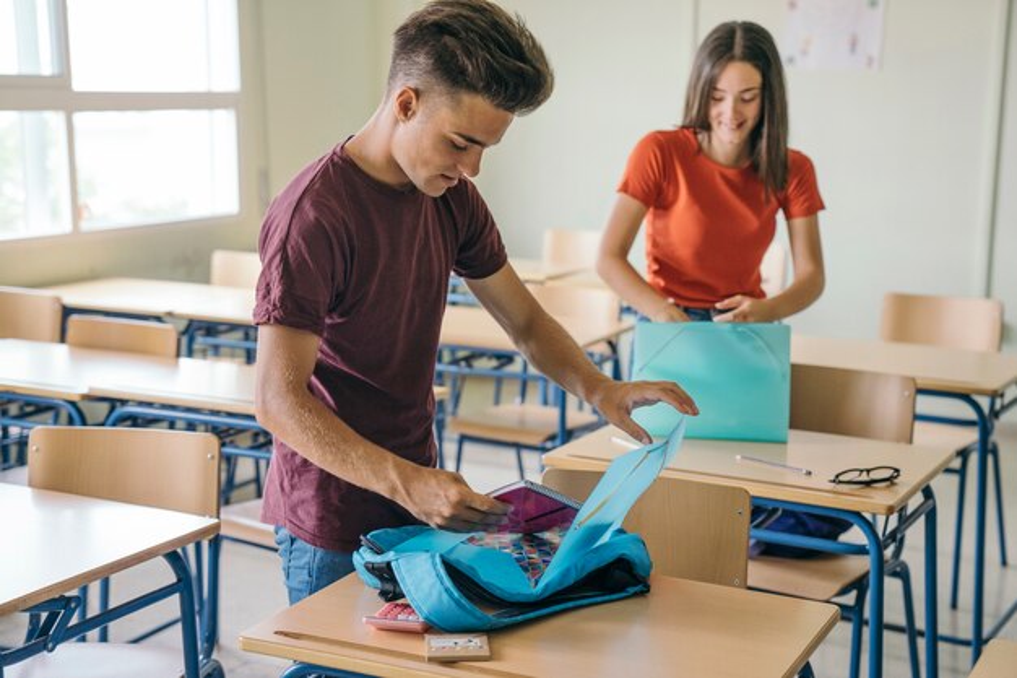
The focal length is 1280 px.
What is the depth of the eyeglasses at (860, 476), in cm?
250.7
